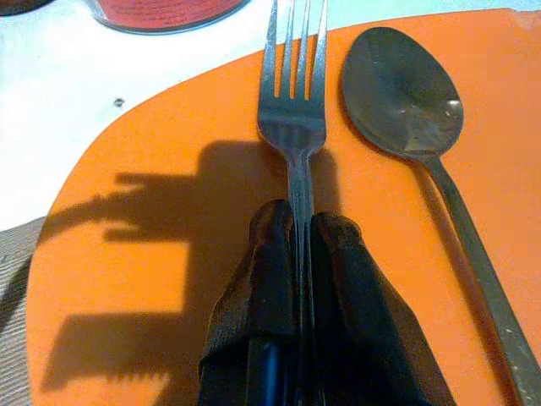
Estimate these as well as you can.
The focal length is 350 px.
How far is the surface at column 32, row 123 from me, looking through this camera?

15.4 cm.

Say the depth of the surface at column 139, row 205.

11.4 cm.

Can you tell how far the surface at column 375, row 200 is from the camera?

11.3 cm.

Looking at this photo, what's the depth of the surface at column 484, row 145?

12.0 cm.

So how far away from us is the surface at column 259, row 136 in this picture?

12.2 cm.

